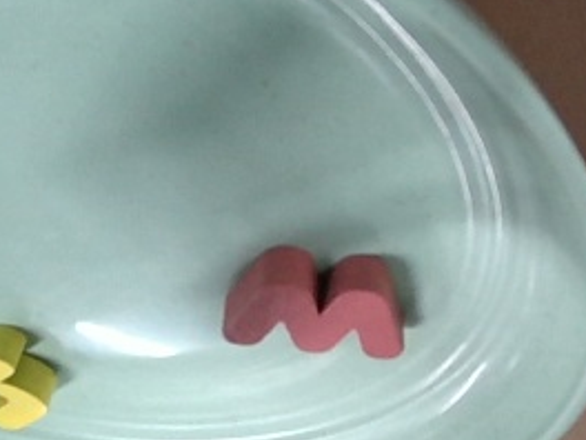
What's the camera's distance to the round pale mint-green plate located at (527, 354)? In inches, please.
6.0 in
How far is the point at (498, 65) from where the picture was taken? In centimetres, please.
8.7 cm
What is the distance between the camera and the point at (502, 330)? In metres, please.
0.156 m
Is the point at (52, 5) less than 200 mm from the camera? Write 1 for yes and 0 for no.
1
